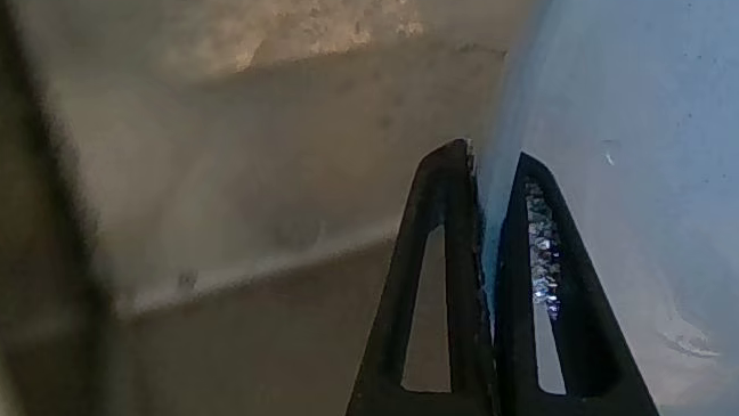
1. How far back from the lens is the spot at pixel (86, 245) in meters? Answer in JSON.
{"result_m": 0.408}
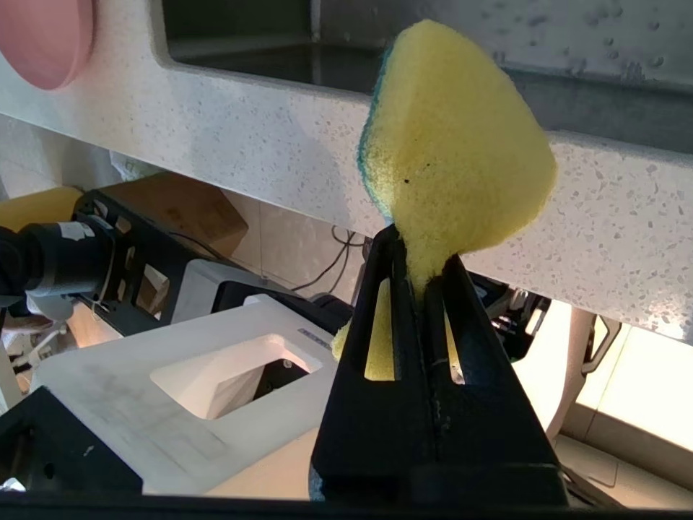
2. How far back from the lens is the spot at pixel (298, 37) in meters? Answer in JSON.
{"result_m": 0.562}
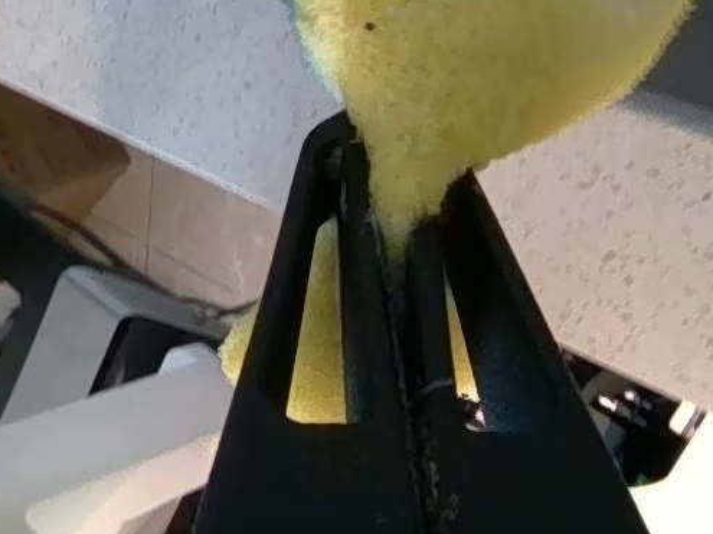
3. How far back from the lens is the spot at pixel (82, 459) in meters? Answer in JSON.
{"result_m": 0.386}
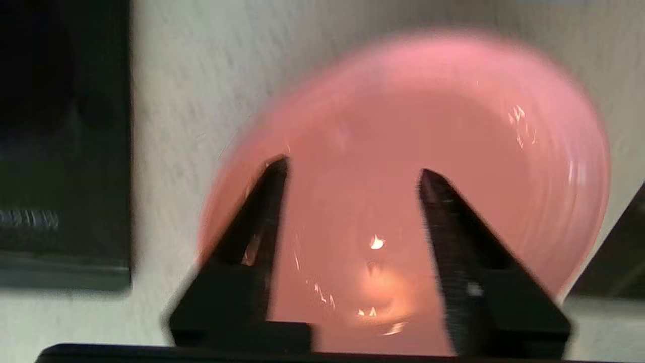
4. How far back from the lens is the spot at pixel (168, 164) in meters? Answer in JSON.
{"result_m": 0.149}
